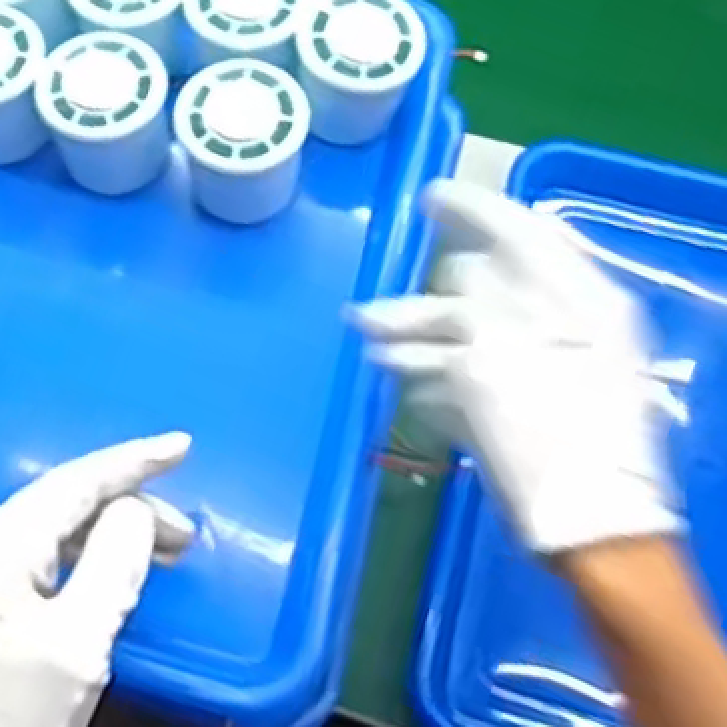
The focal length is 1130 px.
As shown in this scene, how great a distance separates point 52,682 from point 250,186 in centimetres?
25.8

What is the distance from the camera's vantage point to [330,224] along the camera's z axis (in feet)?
1.772

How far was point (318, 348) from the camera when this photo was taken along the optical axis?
0.543m

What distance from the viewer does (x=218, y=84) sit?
1.592 feet

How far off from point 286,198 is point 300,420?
10.5 cm

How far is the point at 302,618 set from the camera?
0.441 m

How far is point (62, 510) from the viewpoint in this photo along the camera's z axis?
14.92 inches

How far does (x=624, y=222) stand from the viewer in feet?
2.203

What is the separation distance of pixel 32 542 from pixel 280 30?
0.254 meters

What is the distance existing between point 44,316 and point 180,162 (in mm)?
98

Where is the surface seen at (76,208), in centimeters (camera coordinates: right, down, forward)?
(-13.8, -7.4, 52.9)

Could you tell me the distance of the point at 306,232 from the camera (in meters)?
0.540

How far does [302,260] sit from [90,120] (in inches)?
4.86

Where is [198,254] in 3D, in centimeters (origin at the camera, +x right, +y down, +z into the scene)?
(-7.9, -5.3, 53.7)

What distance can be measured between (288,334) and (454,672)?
6.83 inches

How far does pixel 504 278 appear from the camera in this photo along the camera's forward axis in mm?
418

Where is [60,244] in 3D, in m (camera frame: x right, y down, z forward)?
(-0.146, -0.057, 0.528)

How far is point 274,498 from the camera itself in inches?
21.36

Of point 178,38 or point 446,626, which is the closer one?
point 178,38
